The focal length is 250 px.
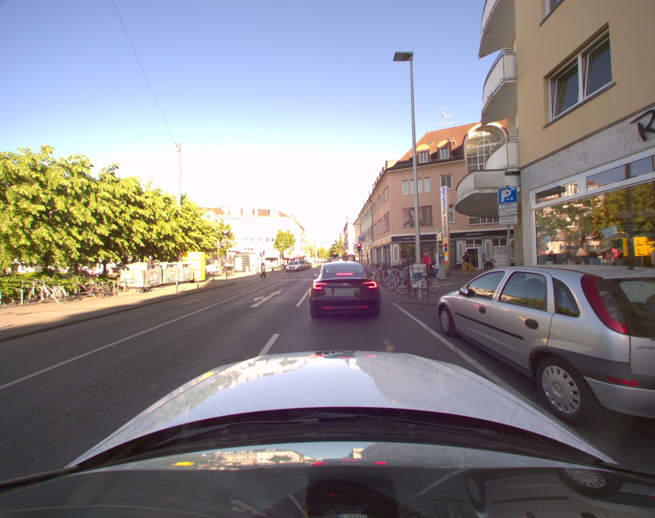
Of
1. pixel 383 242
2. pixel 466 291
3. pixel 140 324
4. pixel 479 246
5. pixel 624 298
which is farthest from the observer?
pixel 383 242

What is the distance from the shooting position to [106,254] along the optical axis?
41.8 feet

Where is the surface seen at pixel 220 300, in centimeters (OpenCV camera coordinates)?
(-455, 174, 1003)

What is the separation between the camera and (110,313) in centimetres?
852

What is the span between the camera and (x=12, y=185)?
989cm

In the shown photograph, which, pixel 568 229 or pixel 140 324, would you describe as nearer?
pixel 140 324

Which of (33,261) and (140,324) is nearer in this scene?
(140,324)

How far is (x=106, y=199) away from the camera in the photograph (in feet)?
42.6

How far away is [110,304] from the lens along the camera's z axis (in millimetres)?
10056

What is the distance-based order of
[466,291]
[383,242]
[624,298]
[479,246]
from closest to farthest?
1. [624,298]
2. [466,291]
3. [479,246]
4. [383,242]

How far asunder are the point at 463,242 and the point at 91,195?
28.4m

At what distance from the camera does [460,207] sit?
37.8 feet

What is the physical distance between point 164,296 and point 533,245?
15.9 m

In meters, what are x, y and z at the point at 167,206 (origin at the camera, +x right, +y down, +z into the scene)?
(-12.07, -3.72, 17.99)

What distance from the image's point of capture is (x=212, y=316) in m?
6.92

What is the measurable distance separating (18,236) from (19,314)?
3396 millimetres

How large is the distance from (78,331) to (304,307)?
572 centimetres

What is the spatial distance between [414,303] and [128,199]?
54.2 feet

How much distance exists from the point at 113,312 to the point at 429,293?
38.0 ft

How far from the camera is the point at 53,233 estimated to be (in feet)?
35.1

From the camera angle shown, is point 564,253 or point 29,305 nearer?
point 564,253

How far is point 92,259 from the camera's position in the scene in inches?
472

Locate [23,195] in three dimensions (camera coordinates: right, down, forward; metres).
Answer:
(-12.51, -2.47, 9.92)
